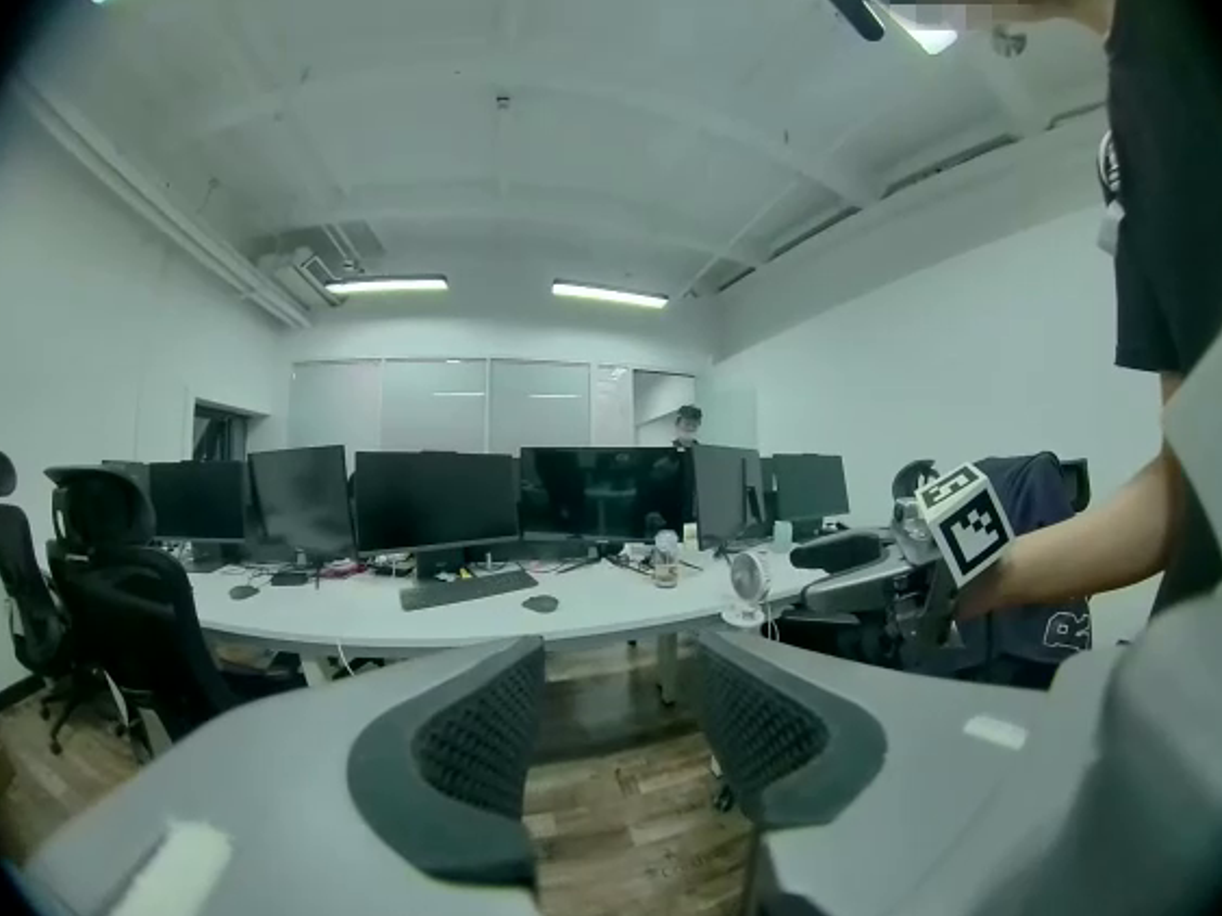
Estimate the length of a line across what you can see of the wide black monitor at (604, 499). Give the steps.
Actual size ≈ 34.5 cm
Endpoints: (604, 448), (604, 539)
Size in pixels = 539 - 448 = 91 px
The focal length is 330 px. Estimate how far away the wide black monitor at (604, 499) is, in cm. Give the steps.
Depth = focal length · actual size / size in pixels = 330 · 34.5 / 91 = 125.1 cm
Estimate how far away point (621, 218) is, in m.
2.76
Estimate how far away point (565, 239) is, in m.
3.13
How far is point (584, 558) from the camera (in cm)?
132.6
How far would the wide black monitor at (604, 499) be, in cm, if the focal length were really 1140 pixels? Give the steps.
Depth = focal length · actual size / size in pixels = 1140 · 34.5 / 91 = 432.2 cm
